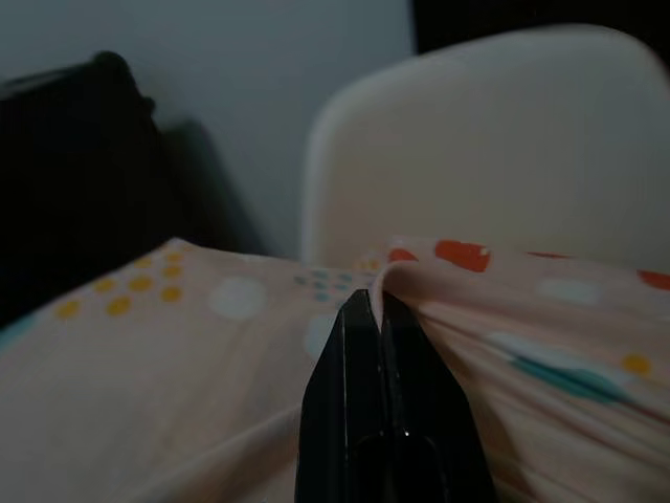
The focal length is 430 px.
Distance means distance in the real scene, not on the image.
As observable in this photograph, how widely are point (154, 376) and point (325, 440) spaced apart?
6.1 cm

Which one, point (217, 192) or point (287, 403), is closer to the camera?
point (287, 403)

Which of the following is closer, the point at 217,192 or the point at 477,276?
the point at 477,276

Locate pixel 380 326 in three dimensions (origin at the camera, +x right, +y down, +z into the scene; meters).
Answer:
(0.009, 0.016, 0.087)

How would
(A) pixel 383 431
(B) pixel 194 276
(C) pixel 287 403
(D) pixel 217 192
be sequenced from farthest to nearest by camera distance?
(D) pixel 217 192
(B) pixel 194 276
(C) pixel 287 403
(A) pixel 383 431

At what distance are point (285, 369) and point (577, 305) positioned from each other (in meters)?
0.075

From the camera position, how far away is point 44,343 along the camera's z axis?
0.120m

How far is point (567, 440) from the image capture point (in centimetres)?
8.5

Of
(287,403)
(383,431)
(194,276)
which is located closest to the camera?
(383,431)

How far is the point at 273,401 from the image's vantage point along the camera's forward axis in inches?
3.82

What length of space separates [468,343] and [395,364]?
0.035 metres

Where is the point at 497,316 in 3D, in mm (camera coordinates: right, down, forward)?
(41, 18, 108)

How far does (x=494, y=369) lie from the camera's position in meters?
0.098

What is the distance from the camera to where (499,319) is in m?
0.108

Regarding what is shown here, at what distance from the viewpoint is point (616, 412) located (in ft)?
0.276

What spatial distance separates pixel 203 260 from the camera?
13.7 cm

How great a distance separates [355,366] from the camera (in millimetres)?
78

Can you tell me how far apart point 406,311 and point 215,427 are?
0.049m

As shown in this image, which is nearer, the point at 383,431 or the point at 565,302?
the point at 383,431

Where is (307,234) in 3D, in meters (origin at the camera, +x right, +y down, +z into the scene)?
(-0.020, -0.009, 0.307)

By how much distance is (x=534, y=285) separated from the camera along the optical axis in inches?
4.64

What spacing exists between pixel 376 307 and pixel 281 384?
0.031 m

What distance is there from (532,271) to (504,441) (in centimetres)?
5.4
